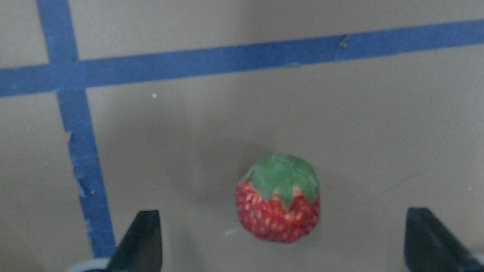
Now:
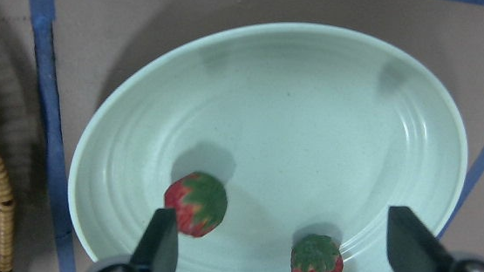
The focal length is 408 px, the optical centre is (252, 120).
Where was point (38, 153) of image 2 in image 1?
out of view
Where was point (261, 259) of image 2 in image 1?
out of view
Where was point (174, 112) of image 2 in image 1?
out of view
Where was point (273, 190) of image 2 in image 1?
out of view
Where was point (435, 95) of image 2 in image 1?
out of view
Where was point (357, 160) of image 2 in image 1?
out of view
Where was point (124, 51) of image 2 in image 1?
out of view
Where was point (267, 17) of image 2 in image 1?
out of view
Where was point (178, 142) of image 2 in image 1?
out of view
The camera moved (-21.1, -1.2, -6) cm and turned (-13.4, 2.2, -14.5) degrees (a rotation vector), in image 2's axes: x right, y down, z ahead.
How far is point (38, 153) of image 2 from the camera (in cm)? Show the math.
In image 1: out of view, so can't triangulate
Depth by eye ≈ 20.3 cm
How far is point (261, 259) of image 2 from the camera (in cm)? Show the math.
In image 1: out of view, so can't triangulate
Depth by eye ≈ 25.5 cm
